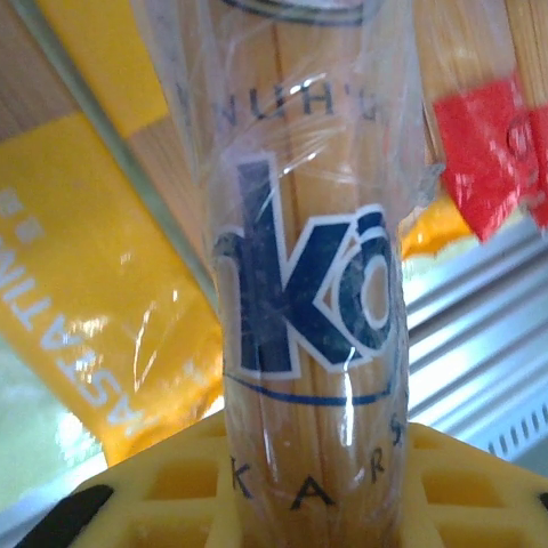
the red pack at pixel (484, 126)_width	2 inches
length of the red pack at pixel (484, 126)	3 inches
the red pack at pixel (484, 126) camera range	9 inches
